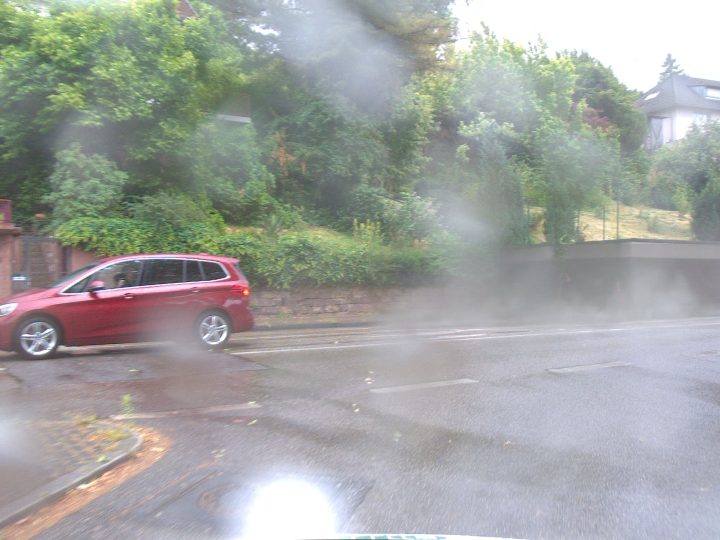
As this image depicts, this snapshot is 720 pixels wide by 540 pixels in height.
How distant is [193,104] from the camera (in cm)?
2123

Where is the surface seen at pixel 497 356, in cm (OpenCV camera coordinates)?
(213, 128, 1129)

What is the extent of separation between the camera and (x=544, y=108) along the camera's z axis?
143 feet

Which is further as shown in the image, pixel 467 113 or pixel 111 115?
pixel 467 113

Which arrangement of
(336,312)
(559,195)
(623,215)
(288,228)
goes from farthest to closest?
1. (623,215)
2. (559,195)
3. (288,228)
4. (336,312)

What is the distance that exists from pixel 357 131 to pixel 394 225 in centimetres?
430

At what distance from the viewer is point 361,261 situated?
2276 cm

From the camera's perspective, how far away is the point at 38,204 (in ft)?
74.0

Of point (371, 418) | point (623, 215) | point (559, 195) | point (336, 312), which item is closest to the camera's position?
point (371, 418)

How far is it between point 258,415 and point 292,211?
19917 mm

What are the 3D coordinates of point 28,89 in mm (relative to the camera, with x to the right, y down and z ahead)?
(-9110, -4715, 19823)

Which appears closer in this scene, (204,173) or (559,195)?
(204,173)

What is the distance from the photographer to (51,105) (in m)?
20.5

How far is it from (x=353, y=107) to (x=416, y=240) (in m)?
5.70

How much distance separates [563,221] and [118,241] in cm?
1742

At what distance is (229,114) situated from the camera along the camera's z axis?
28.1m

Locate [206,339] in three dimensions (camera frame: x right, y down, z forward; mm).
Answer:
(-2598, 1116, 12281)

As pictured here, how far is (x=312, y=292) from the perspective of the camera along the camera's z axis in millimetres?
22156

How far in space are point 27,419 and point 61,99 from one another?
15.0m

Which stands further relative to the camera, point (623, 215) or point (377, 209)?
point (623, 215)

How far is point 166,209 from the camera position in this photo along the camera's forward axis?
768 inches

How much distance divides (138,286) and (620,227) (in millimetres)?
33901

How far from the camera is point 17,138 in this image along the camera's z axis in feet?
68.2
